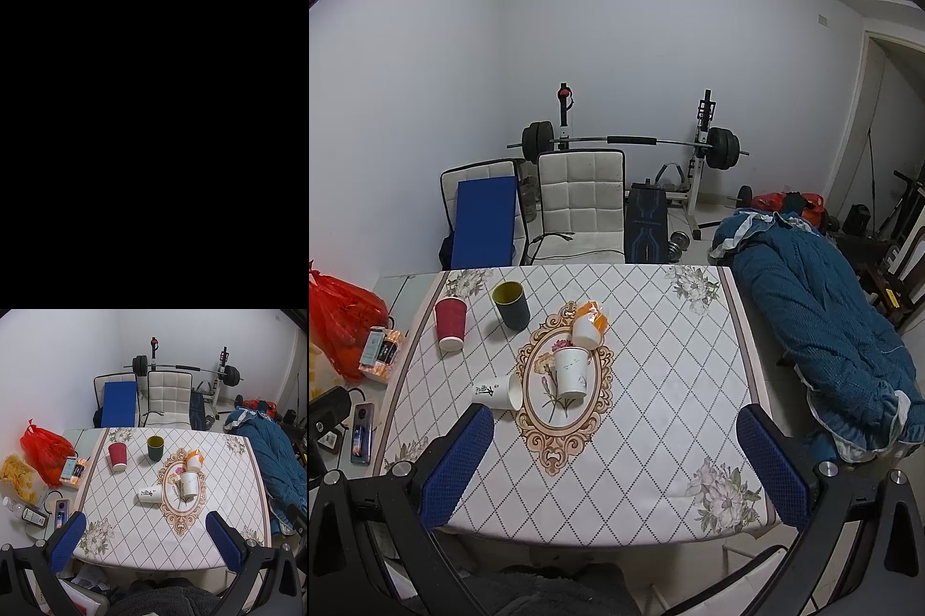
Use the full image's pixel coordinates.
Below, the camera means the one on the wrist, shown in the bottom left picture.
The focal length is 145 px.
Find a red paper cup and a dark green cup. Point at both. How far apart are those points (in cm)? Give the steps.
Red paper cup: pixel (117, 456), depth: about 61.1 cm
Dark green cup: pixel (155, 448), depth: about 57.4 cm
Difference across the image: about 16.0 cm
Depth difference = 61.1 - 57.4 = 3.7 cm
Distance = sqrt(difference across the image^2 + depth difference^2) = sqrt(16.0^2 + 3.7^2) = 16.4 cm
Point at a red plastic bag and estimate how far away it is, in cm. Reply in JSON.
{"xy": [43, 450], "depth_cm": 52.9}
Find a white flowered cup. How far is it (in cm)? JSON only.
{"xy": [189, 483], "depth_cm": 53.2}
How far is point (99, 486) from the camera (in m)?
0.613
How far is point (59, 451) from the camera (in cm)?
59.7
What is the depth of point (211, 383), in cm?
187.9
